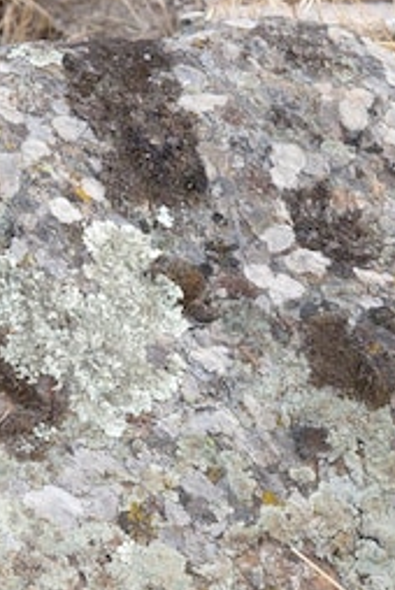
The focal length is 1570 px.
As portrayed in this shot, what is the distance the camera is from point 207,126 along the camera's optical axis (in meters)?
2.42

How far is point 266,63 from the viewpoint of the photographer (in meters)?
2.54

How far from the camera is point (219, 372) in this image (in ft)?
7.26

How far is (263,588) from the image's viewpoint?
2.04 m

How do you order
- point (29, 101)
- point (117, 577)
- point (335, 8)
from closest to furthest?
point (117, 577) → point (29, 101) → point (335, 8)

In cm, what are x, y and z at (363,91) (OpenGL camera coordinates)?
(27, 32, -255)

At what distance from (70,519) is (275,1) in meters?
1.37

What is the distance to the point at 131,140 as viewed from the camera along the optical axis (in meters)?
2.38

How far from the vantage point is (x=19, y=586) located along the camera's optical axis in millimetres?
1974

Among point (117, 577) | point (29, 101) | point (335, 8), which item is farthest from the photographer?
point (335, 8)

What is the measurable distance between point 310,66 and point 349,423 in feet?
2.14

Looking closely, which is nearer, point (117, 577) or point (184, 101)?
point (117, 577)

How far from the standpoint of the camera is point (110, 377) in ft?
7.09

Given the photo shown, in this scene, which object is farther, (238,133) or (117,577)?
(238,133)

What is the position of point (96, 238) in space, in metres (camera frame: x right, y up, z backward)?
(-0.14, 0.08, -2.25)

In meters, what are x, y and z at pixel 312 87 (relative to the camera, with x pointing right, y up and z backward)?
(0.18, 0.33, -2.53)

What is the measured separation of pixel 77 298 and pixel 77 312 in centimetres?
2

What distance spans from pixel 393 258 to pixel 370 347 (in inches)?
7.8

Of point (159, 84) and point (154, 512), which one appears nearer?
point (154, 512)

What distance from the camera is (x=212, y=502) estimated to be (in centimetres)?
210

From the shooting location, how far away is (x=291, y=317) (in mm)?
2275

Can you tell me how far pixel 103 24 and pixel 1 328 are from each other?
51.9 inches

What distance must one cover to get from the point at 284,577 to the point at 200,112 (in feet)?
2.49
